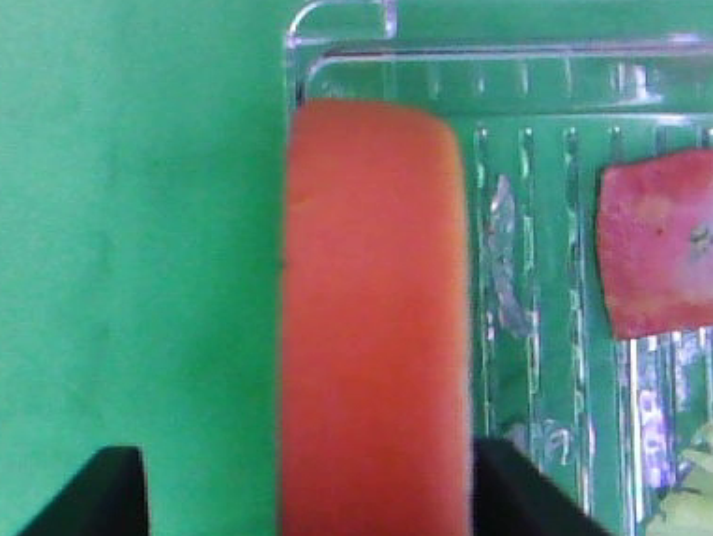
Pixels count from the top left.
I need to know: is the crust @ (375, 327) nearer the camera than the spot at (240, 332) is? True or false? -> True.
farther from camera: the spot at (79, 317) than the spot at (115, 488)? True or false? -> True.
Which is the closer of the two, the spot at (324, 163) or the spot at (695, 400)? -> The spot at (324, 163).
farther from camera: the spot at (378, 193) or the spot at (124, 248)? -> The spot at (124, 248).
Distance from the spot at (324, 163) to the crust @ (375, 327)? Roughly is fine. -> 2cm.
